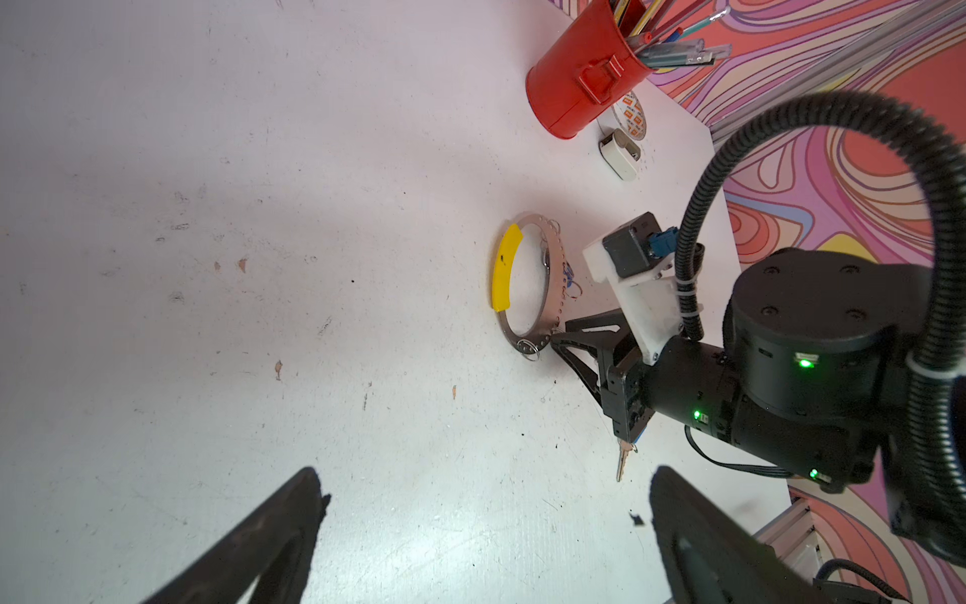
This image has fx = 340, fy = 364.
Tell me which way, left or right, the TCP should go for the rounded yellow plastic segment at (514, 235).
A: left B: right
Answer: B
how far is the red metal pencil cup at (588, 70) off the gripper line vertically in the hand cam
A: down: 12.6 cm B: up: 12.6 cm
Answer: B
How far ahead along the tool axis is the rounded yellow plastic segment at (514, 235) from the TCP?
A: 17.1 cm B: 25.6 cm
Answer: B
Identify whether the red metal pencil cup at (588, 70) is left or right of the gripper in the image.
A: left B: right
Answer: B
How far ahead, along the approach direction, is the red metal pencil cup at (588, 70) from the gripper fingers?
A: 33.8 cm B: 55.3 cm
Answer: A
